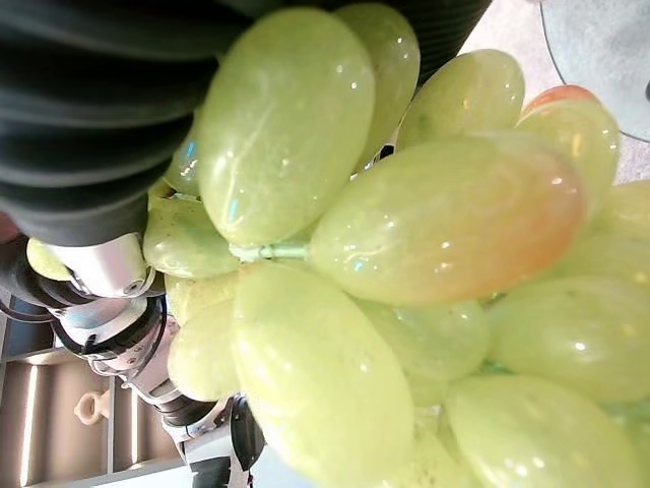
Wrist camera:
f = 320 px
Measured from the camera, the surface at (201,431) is 26cm away.
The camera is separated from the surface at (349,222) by 6cm.
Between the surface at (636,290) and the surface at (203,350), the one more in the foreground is the surface at (636,290).
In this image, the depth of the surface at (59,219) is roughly 6cm.
